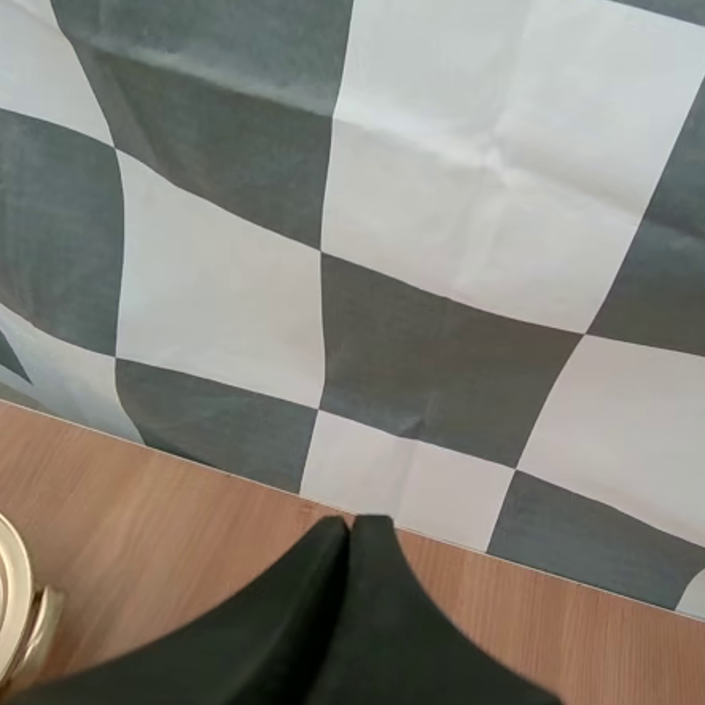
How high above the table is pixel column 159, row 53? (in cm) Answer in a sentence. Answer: Its height is 30.5 cm.
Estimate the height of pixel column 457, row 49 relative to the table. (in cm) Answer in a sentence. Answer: Its height is 34.5 cm.
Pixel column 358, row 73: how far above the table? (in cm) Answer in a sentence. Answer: It's 32.3 cm up.
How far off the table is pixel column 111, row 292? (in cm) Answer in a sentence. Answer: Its height is 12.6 cm.
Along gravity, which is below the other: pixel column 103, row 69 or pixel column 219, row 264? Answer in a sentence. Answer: Pixel column 219, row 264 is lower.
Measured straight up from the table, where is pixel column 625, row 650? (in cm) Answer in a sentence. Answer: It's 0.0 cm up.
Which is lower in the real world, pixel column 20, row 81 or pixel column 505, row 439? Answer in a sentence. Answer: Pixel column 505, row 439 is lower.
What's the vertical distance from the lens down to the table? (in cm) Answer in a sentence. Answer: It's 44.6 cm up.
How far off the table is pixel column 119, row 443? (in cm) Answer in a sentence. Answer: It's 0.0 cm up.
